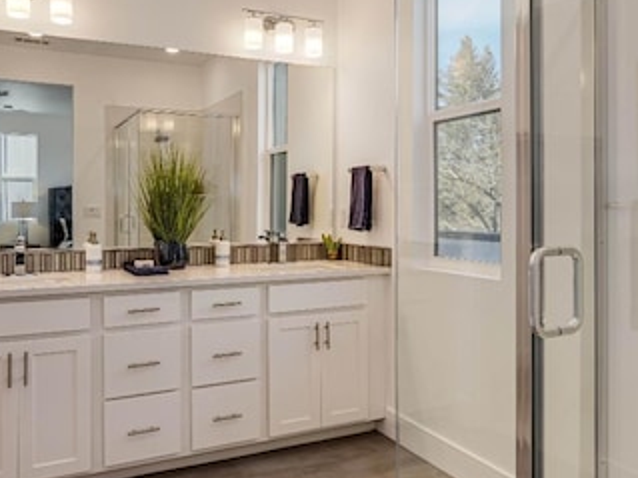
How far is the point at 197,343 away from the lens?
263 cm

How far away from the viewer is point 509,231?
2087mm

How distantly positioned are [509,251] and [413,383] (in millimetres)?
751

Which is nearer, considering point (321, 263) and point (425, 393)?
point (425, 393)

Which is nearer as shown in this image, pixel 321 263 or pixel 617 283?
pixel 617 283

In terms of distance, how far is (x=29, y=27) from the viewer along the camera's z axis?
267cm

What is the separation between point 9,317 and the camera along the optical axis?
7.32 feet

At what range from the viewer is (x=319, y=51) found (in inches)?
134

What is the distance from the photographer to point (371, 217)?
10.4 feet

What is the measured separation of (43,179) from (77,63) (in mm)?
610

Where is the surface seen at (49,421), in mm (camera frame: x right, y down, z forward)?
(-1088, 725, 2320)

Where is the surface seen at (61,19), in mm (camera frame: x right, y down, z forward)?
(-1256, -1069, 2702)

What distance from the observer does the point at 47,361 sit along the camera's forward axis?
231cm

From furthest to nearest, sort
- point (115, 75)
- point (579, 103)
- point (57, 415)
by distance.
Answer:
1. point (115, 75)
2. point (57, 415)
3. point (579, 103)

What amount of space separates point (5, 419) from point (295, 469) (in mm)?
1288

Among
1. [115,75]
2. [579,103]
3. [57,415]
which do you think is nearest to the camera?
[579,103]

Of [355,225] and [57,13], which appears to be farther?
[355,225]

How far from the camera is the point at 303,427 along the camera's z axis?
2926mm

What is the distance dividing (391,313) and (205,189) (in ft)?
3.94

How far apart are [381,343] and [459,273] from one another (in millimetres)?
899

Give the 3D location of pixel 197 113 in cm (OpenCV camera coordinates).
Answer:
(-67, -69, 310)

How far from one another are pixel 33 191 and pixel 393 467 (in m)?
2.18

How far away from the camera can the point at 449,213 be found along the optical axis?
2.48 m
